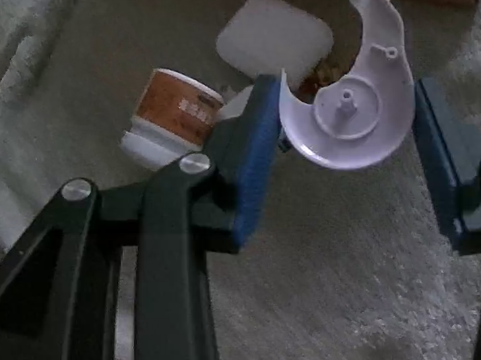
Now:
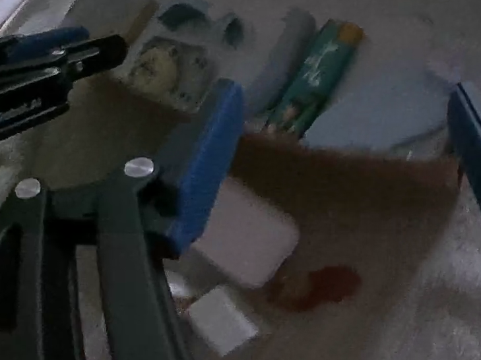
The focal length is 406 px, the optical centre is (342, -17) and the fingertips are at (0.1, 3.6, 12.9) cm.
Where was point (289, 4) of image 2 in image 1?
out of view
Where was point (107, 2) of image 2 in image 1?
out of view
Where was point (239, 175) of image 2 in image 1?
out of view
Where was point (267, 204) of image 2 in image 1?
[306, 9]
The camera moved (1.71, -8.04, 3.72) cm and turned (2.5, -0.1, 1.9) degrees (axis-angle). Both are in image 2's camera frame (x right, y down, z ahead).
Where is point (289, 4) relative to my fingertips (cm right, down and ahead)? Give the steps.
Match in image 1: out of view, so can't triangulate
Depth by eye ≈ 26.7 cm
Right of the camera = (x - centre x) * depth / focal length = (289 - 342) * 26.7 / 406 = -3.5 cm
Down from the camera = (y - centre y) * depth / focal length = (4 - (-17)) * 26.7 / 406 = 1.4 cm
From the fingertips = (right, down, depth) - fingertips = (-3.5, 1.4, 26.7) - (0.1, 3.6, 12.9) = (-3.6, -2.2, 13.8) cm
Would the fingertips close on that exact spot? no
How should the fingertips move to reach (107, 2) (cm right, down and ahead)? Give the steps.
Match in image 1: out of view, so can't triangulate
Depth by eye ≈ 28.6 cm
Right of the camera ≈ -18.9 cm
Down from the camera ≈ 1.5 cm
From the fingertips = (right, down, depth) - fingertips = (-18.9, 1.5, 28.6) - (0.1, 3.6, 12.9) = (-19.0, -2.1, 15.7) cm
Would the fingertips close on that exact spot? no
